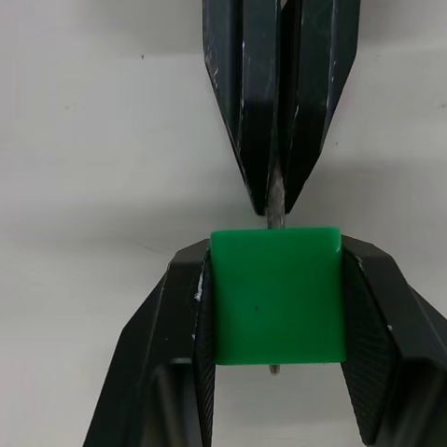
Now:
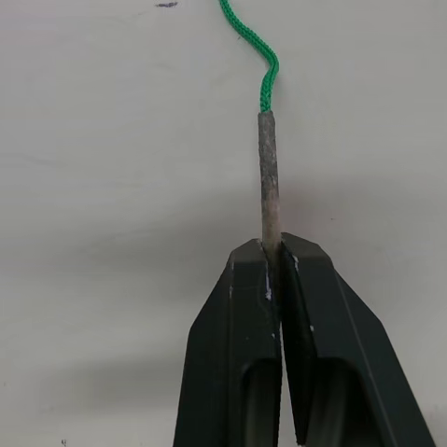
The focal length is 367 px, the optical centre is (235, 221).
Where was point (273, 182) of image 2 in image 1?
moved
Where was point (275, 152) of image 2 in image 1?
moved
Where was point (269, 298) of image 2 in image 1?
on the gripper
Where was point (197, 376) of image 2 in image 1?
on the gripper
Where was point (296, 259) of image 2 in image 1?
on the gripper
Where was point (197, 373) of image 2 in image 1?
on the gripper
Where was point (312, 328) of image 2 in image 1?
on the gripper
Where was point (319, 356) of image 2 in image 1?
on the gripper
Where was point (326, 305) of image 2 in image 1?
on the gripper
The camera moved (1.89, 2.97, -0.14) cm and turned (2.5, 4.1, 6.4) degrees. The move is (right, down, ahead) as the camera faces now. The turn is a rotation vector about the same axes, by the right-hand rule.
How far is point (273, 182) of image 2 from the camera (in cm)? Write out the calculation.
Match in image 1: it moved, so can't triangulate
Depth ≈ 10.1 cm
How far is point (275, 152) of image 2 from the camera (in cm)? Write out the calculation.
Match in image 1: it moved, so can't triangulate
Depth ≈ 10.1 cm
